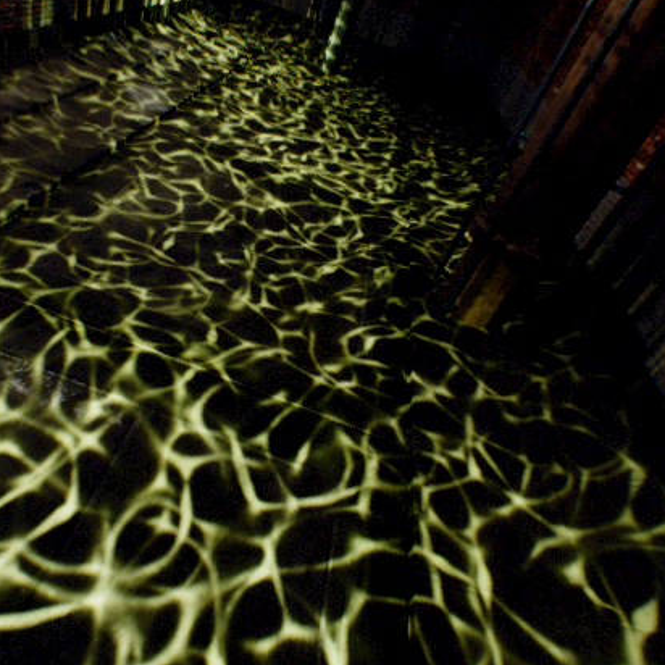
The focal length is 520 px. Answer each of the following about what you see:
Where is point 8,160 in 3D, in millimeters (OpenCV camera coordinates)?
(-4272, -2263, 6181)

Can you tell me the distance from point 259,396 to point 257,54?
44.4 feet

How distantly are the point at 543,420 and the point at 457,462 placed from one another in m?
1.17

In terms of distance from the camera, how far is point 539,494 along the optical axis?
5102 millimetres

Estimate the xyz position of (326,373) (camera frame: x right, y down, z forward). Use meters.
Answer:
(-0.09, 0.42, 5.80)

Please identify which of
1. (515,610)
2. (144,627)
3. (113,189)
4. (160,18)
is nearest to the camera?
(144,627)

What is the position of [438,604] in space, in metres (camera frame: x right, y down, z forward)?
(0.74, 1.94, 4.16)

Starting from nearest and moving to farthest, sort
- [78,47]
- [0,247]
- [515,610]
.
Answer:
1. [515,610]
2. [0,247]
3. [78,47]

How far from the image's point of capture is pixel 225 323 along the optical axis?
5867 mm

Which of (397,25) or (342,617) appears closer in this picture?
(342,617)

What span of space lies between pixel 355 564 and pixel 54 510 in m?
2.30

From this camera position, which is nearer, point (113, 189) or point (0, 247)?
point (0, 247)

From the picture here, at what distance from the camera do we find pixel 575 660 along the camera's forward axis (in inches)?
161

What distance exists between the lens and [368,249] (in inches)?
324

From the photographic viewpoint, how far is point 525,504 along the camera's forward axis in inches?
198

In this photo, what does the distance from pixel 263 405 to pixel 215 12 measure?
56.7 feet

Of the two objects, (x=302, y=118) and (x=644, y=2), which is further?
(x=302, y=118)

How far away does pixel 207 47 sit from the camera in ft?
43.0

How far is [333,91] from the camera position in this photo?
15375 mm

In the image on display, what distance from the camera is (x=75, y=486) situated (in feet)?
13.1

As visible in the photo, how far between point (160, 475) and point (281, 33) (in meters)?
17.6

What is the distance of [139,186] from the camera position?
7.31 metres

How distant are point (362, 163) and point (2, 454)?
930 cm
